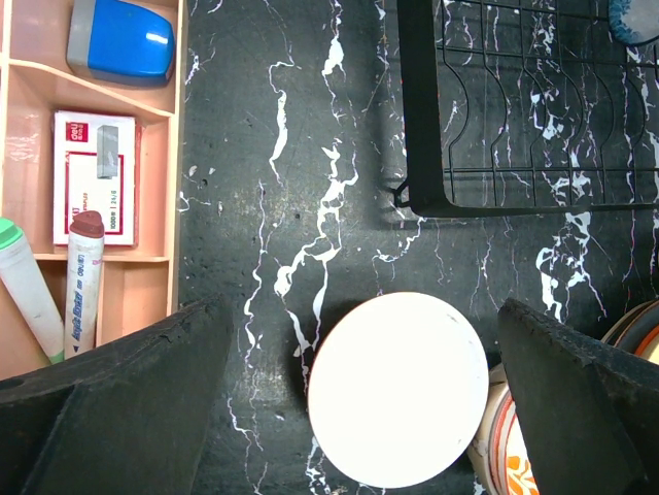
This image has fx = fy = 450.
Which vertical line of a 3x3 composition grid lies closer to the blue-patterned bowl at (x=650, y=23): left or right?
right

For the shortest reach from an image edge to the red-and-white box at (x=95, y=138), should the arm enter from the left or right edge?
left

